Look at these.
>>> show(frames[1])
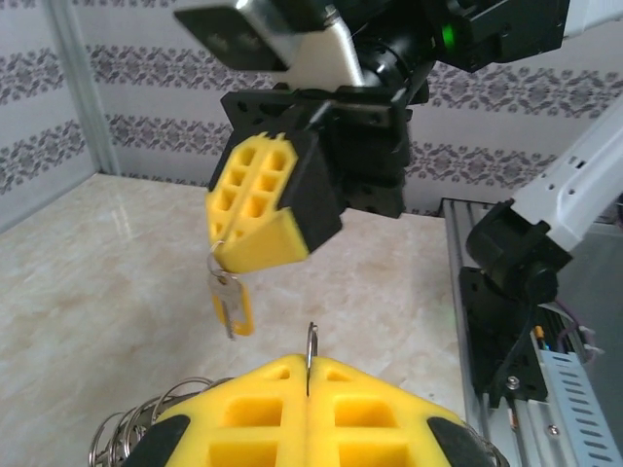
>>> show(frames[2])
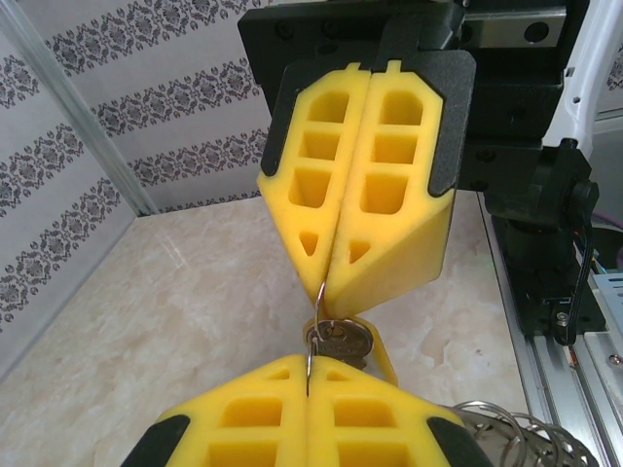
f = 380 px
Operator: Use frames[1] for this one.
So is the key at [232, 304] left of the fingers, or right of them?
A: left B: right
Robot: A
